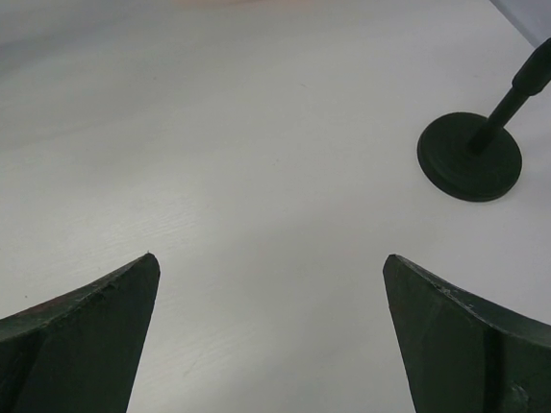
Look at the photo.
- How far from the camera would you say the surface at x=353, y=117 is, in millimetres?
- About 434 millimeters.
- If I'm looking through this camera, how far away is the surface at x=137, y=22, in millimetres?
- About 500 millimeters.
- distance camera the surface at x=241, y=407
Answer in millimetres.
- About 297 millimeters.
